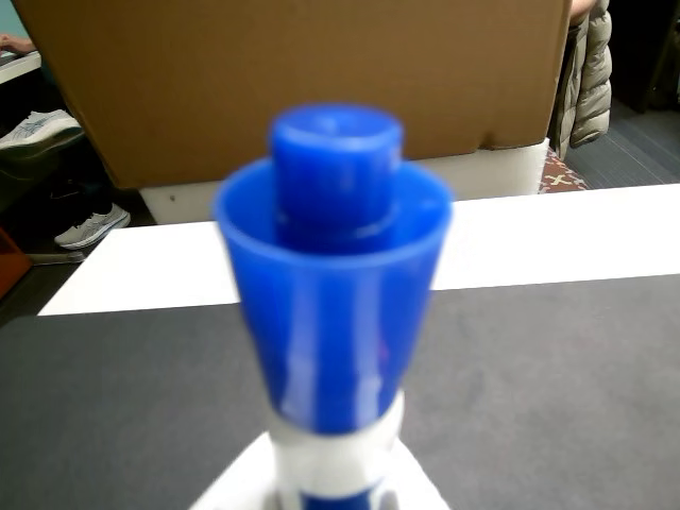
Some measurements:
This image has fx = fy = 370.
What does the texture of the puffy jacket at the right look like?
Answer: It is quilted, with puffy horizontal sections.
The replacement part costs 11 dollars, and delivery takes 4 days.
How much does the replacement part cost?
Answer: 11 dollars
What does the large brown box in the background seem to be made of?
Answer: Cardboard
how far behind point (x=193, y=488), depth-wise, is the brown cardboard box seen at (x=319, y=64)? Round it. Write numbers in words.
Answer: Six inches
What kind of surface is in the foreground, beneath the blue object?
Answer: It is a flat dark grey surface with a white strip along its far side.
